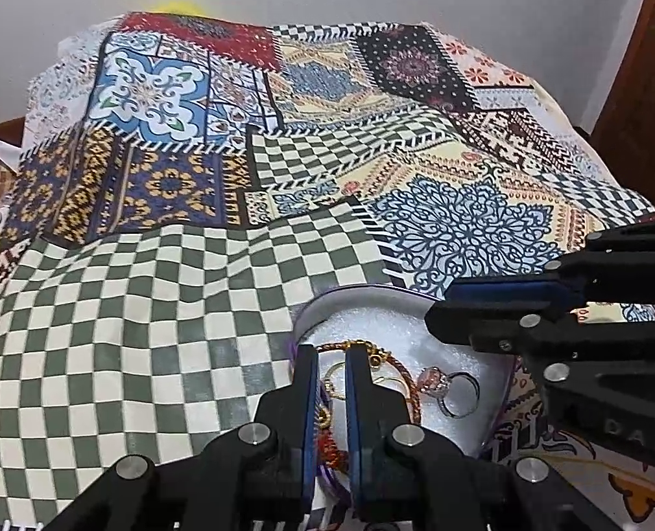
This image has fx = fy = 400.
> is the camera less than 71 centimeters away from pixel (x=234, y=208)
yep
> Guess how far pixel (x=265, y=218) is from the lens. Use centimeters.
28.5 centimeters.
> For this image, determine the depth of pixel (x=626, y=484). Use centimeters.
Around 11.4 centimeters.
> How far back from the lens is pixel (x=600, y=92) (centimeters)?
Depth: 163.8 centimeters.
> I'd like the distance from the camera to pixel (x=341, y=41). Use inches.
Looks like 24.3 inches.
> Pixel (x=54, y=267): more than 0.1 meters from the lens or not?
yep
